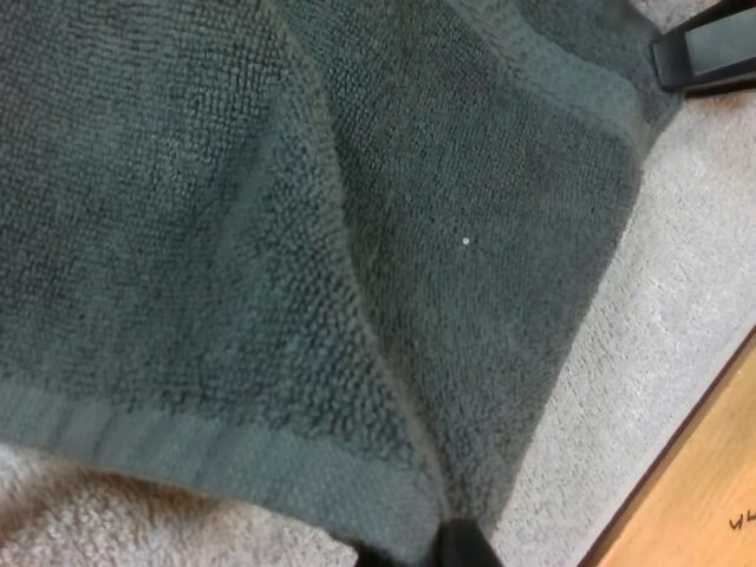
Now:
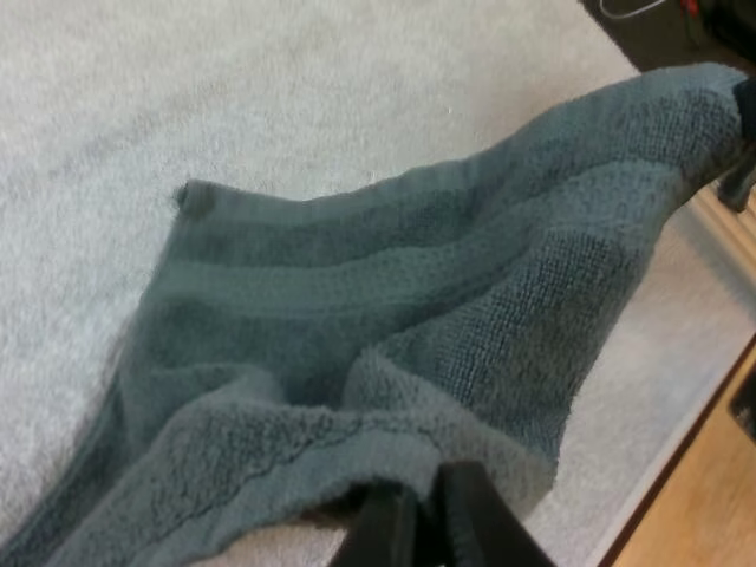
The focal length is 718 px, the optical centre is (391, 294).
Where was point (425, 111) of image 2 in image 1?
out of view
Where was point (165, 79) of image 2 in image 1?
out of view
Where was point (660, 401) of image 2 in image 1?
out of view
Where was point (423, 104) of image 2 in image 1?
out of view
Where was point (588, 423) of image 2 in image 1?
[701, 186]
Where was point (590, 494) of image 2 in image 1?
[689, 273]
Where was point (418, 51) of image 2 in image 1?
out of view
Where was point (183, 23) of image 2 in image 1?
out of view
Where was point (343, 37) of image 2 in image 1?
out of view
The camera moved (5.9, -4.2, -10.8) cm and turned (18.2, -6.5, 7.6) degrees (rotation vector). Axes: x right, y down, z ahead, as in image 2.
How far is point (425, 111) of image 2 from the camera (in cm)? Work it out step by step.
Same point in image 1: out of view, so can't triangulate
Depth ≈ 45.5 cm
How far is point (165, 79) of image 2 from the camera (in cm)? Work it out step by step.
Same point in image 1: out of view, so can't triangulate
Depth ≈ 38.0 cm
